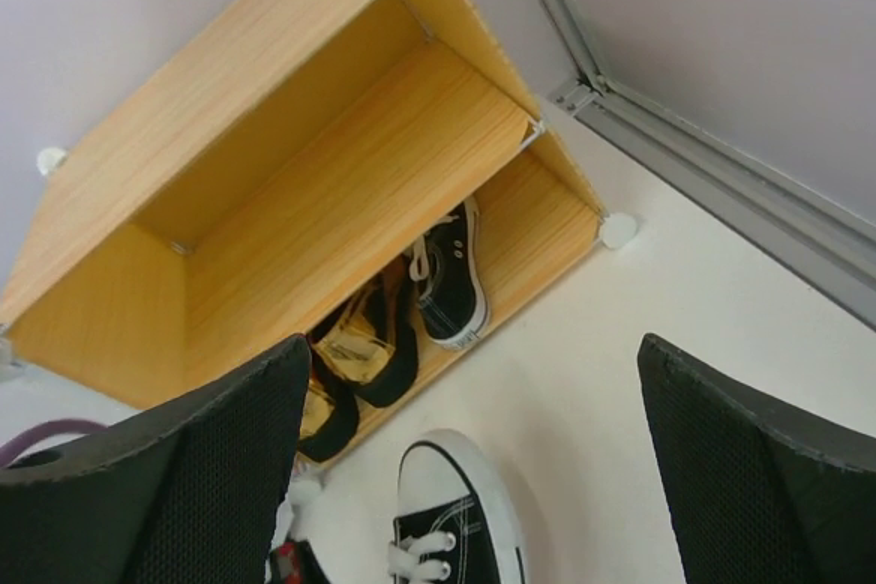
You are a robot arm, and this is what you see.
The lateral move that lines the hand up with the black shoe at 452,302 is 2 centimeters left.
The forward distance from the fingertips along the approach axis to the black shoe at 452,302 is 25 centimeters.
